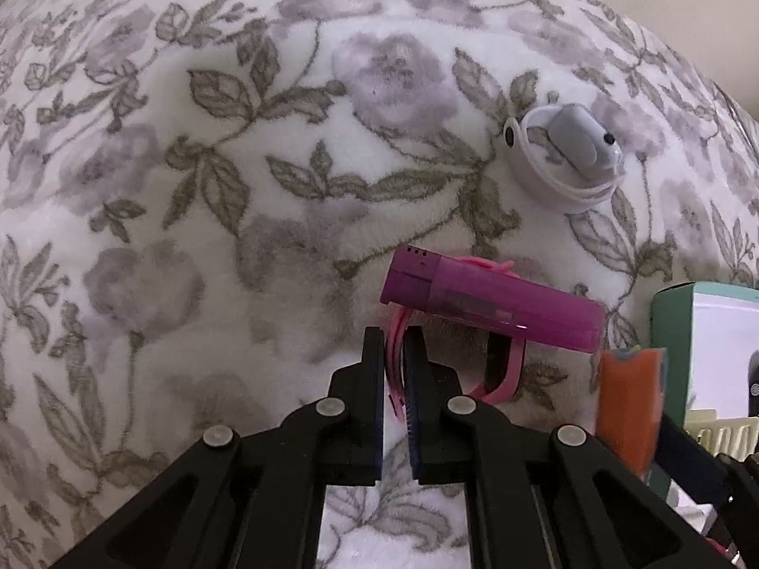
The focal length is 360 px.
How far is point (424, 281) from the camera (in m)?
0.108
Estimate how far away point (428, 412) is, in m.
0.077
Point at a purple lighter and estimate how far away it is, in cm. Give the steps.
Position in the image: (429, 282)
Edge pixels: (488, 329), (502, 273)
Span in the image = sqrt((502 - 488)^2 + (329 - 273)^2) = 58 px
Actual span: about 1.9 cm
Depth = focal length * actual span / span in the image = 360 * 1.9 / 58 = 11.8 cm
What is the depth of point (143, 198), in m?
0.142
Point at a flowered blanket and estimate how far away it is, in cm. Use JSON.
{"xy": [183, 154], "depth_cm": 15.0}
